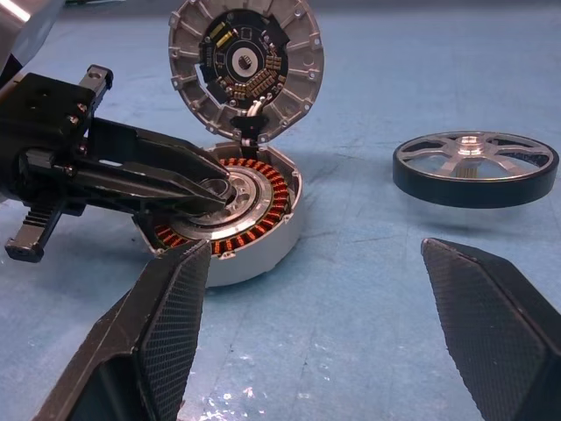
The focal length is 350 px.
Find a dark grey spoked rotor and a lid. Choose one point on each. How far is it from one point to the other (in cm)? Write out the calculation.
Dark grey spoked rotor: at (478, 170), depth ≈ 18.2 cm
Lid: at (246, 57), depth ≈ 19.7 cm
Gap in the image plane ≈ 14.0 cm
Depth gap = 19.7 - 18.2 = 1.5 cm
Total distance = sqrt(gap in the image plane^2 + depth gap^2) = sqrt(14.0^2 + 1.5^2) = 14.1 cm
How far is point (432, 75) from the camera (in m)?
0.319
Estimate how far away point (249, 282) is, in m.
0.182
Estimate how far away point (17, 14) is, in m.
0.143
